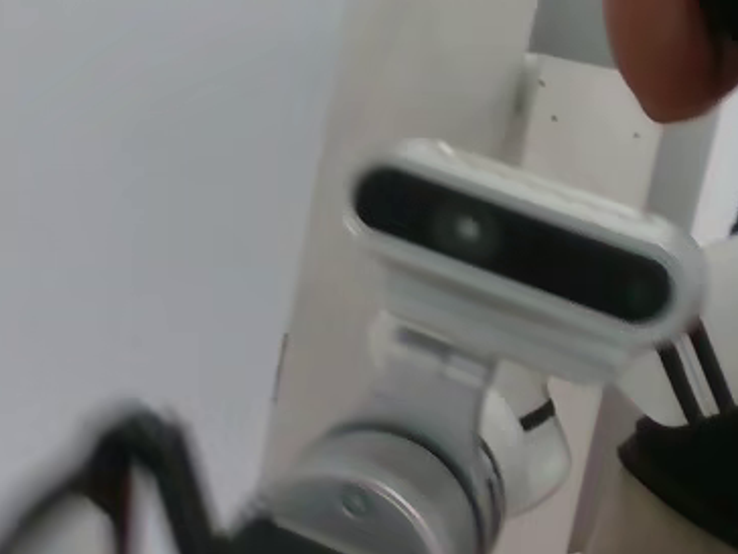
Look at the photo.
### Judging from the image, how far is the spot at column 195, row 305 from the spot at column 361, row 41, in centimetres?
Measured in 3D, the distance from the spot at column 195, row 305 to the spot at column 361, row 41 is 72.8 centimeters.

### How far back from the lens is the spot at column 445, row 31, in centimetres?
The spot at column 445, row 31 is at a depth of 137.9 centimeters.

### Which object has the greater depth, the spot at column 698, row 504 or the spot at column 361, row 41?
Ranking the spot at column 698, row 504 and the spot at column 361, row 41 by depth, the farther comes out as the spot at column 361, row 41.

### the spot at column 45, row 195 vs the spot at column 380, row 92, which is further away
As for the spot at column 45, row 195 and the spot at column 380, row 92, the farther away is the spot at column 380, row 92.

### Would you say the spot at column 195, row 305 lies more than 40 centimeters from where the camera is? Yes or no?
Yes.

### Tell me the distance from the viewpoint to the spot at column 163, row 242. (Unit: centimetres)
From where the picture was taken, the spot at column 163, row 242 is about 69.0 centimeters away.

